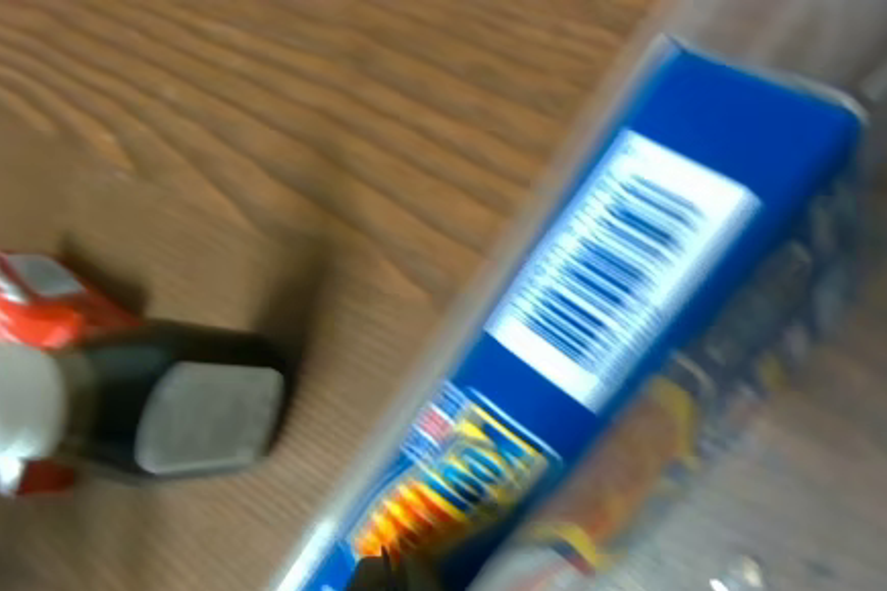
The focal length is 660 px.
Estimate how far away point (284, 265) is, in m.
0.248
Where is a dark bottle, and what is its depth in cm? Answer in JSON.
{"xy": [151, 400], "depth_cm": 18.5}
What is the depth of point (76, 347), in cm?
17.8
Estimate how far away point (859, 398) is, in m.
0.161
